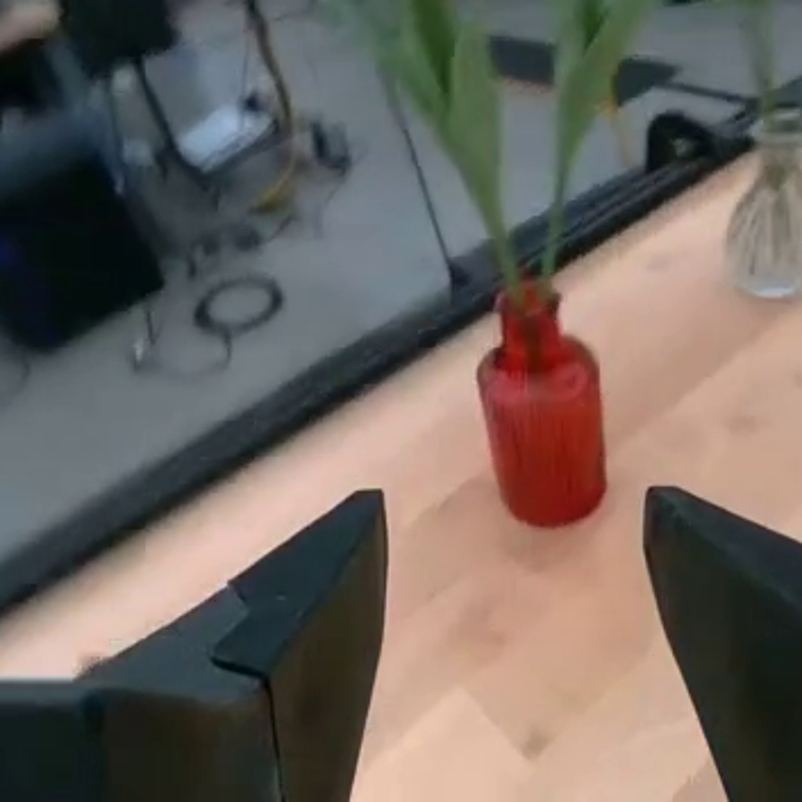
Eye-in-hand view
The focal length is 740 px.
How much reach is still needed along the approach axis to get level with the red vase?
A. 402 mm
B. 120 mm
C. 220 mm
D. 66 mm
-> C
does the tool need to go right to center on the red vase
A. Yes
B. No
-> A
